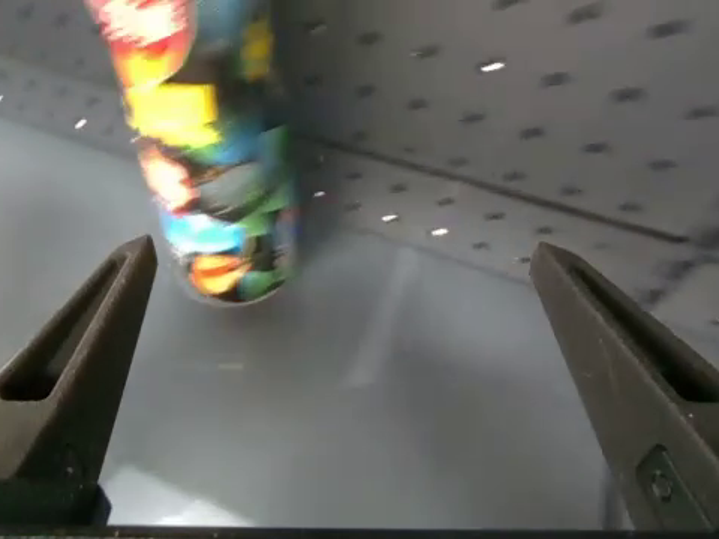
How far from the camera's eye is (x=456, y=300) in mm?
281

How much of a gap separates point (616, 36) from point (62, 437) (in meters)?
0.218

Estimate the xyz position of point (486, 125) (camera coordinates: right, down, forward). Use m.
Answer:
(0.058, -0.067, 0.234)

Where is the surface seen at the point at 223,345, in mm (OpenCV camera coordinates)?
(-74, 41, 258)

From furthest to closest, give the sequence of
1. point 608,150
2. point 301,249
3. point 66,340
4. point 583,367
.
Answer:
point 301,249
point 608,150
point 583,367
point 66,340

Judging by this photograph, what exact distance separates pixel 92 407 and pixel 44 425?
0.61 inches

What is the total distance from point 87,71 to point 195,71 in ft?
0.502

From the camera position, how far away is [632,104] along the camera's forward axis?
0.683 feet

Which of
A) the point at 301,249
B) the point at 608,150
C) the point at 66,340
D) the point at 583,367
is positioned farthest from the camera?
the point at 301,249

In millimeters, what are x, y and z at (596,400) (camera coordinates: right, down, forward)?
(46, 26, 100)

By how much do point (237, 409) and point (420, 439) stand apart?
9.0 cm

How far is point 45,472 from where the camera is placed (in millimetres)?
65

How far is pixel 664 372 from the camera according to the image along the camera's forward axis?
0.090m

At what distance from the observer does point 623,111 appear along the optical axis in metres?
0.212

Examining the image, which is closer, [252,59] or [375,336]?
[252,59]

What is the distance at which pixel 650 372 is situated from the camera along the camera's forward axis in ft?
0.281

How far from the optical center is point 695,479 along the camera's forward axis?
0.074m

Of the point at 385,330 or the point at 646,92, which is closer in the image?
the point at 646,92

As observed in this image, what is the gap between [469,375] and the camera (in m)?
0.255

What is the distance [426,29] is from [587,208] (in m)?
0.119

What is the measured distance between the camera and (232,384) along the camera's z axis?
0.807 feet

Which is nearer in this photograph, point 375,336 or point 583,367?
point 583,367

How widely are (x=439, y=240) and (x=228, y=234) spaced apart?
0.422ft
